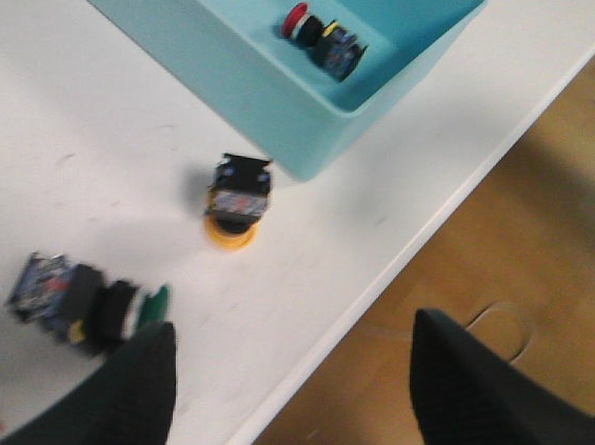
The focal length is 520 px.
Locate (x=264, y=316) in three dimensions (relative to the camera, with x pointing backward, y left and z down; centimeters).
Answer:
(-36.2, 2.2, 6.4)

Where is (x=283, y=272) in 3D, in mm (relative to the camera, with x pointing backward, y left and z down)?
(-382, 10, 37)

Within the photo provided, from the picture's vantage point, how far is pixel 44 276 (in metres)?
0.280

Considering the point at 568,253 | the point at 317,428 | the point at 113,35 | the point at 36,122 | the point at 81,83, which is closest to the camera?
the point at 36,122

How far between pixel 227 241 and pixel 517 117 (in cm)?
35.1

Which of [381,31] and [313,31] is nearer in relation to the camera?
[313,31]

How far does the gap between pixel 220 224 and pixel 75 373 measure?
125 millimetres

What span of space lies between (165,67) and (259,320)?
23.4cm

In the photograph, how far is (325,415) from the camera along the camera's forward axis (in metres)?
1.089

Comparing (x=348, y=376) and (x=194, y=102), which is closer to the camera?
(x=194, y=102)

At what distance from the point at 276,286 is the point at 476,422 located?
0.972 ft

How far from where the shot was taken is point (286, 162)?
415 millimetres

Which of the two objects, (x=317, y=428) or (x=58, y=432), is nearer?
(x=58, y=432)

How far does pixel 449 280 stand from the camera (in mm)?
1308

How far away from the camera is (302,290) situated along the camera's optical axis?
37.9cm

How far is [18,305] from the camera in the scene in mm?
271

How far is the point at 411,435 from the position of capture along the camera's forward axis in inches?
43.90

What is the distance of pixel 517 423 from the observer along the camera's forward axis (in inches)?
2.81

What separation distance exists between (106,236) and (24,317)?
89 millimetres

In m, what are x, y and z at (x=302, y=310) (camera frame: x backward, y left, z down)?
(-0.372, -0.004, 0.063)

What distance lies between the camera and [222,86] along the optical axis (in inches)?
15.84

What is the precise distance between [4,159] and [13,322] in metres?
0.120

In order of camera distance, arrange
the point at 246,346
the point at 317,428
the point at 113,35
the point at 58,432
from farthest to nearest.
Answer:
the point at 317,428 → the point at 113,35 → the point at 246,346 → the point at 58,432
